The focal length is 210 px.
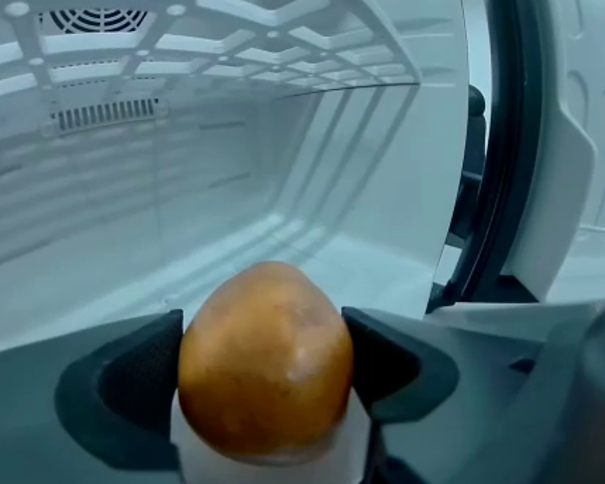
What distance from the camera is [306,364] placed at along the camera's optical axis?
7.3 cm

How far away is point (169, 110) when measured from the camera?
135mm

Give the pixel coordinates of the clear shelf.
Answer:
(164, 43)

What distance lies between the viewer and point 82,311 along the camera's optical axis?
0.397ft

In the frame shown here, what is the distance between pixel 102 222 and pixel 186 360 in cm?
13.3

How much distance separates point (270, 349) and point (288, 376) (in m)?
0.011

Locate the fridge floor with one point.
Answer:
(357, 273)

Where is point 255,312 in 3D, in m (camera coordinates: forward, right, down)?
(0.079, -0.017, 0.027)

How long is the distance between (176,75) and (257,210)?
19.1 centimetres

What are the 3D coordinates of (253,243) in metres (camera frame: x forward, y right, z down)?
(0.237, -0.055, 0.002)

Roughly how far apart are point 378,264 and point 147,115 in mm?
250

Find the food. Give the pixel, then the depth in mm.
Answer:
(264, 356), 72 mm

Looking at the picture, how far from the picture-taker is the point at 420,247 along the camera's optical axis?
20.4 cm

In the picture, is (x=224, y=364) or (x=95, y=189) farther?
(x=95, y=189)

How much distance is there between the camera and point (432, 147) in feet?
0.517

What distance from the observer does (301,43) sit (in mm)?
60

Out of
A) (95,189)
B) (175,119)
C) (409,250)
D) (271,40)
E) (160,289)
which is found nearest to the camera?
(271,40)

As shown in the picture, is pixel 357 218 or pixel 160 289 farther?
pixel 357 218

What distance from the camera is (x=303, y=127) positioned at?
0.208 meters

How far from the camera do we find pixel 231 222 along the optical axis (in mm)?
233
